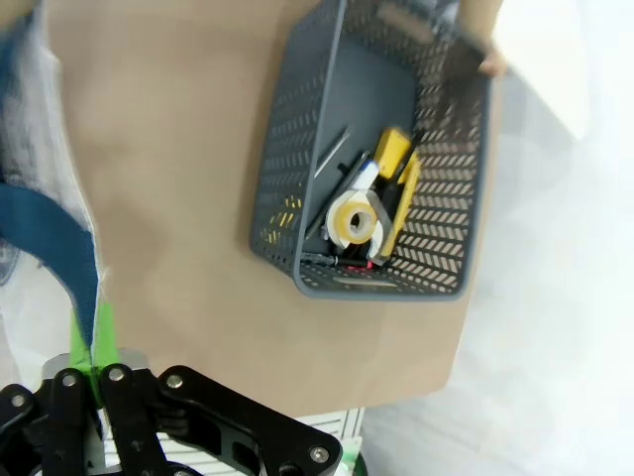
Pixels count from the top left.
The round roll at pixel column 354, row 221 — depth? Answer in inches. Around 15.2in.
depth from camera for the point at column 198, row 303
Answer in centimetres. 37.9cm from the camera.
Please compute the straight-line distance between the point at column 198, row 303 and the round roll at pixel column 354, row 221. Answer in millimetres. That's roughly 194mm.
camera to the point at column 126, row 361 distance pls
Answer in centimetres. I'd estimate 10.5cm.
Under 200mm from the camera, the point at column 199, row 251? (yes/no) no
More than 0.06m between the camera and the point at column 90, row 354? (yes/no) yes
